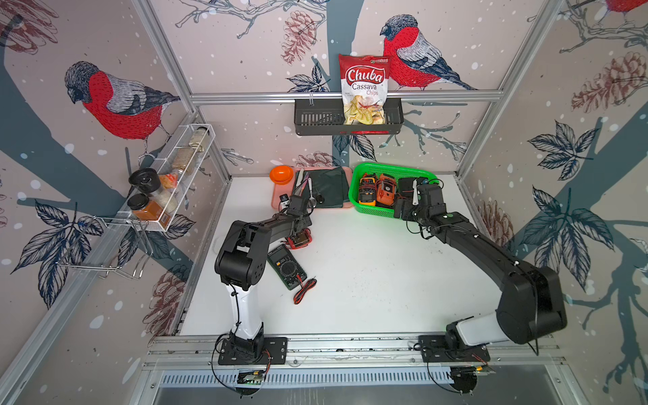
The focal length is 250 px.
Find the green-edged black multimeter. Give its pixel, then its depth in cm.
(289, 271), 88.4 cm
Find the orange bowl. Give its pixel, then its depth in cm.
(279, 175), 117.2 cm
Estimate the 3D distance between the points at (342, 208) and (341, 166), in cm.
25.4
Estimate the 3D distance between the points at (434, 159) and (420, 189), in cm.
62.4
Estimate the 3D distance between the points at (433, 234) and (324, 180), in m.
0.665
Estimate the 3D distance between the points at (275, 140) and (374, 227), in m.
0.599
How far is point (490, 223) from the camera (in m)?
1.060
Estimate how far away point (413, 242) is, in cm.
99.1
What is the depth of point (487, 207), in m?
1.080
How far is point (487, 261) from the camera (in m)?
0.504
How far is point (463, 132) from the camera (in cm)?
112.5
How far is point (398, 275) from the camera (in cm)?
89.9
